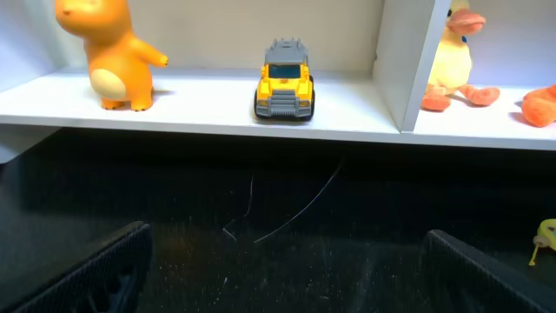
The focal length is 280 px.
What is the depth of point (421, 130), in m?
0.283
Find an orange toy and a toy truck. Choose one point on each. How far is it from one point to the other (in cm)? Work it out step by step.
Orange toy: pixel (539, 100), depth ≈ 27.7 cm
Toy truck: pixel (284, 94), depth ≈ 27.4 cm
Offset across the image ≈ 25.3 cm
Depth offset = 27.7 - 27.4 = 0.3 cm
Straight-line distance = √(offset across the image² + depth offset²) = √(25.3² + 0.3²) = 25.3 cm
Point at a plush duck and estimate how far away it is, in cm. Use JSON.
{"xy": [453, 64], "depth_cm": 31.7}
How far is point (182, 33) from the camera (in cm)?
44.2
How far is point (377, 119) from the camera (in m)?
0.305
